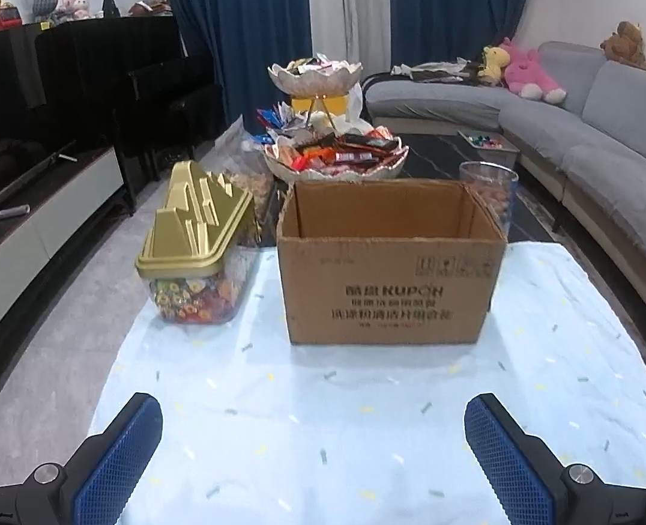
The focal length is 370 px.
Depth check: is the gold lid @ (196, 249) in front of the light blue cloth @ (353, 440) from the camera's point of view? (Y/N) N
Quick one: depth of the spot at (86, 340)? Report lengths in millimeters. Around 1021 mm
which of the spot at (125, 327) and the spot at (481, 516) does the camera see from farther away The spot at (125, 327)
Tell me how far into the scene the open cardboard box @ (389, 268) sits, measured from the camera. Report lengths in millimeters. Around 362 mm
